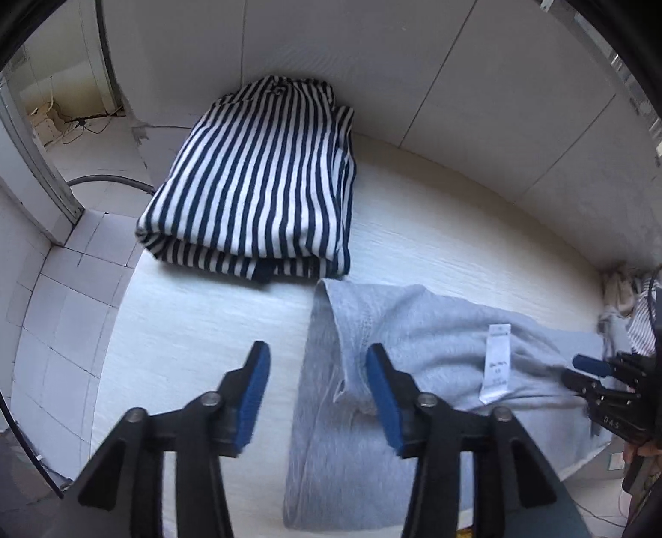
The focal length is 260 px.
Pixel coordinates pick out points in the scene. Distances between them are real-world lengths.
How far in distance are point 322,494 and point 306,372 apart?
8.7 centimetres

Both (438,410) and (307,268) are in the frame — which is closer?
(438,410)

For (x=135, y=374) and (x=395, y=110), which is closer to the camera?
(x=135, y=374)

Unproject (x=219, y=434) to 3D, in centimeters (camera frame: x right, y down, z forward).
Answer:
(-3.2, 4.8, 6.0)

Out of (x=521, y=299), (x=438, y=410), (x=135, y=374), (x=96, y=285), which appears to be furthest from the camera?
(x=96, y=285)

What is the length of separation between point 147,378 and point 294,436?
4.07 inches

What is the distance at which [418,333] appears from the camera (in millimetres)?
158

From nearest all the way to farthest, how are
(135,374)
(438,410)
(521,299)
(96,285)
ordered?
(438,410)
(135,374)
(521,299)
(96,285)

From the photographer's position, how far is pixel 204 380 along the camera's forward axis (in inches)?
5.52

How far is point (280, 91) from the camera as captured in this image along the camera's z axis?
0.221 meters

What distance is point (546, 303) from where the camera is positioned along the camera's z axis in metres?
0.237

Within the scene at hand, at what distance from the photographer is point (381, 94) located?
234 millimetres

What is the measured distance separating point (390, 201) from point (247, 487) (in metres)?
0.257

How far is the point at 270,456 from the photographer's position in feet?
0.427

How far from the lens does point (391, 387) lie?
0.274ft

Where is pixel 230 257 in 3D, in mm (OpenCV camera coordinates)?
(-68, -8, 168)

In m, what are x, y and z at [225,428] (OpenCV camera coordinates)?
(-0.031, 0.047, 0.062)

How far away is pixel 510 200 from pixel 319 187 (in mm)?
278

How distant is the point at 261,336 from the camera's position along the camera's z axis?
0.161m

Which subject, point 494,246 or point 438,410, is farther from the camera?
point 494,246

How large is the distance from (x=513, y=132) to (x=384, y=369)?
299 mm

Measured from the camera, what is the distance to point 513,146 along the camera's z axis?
23.1 cm

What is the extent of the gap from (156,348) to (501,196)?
40.5 centimetres
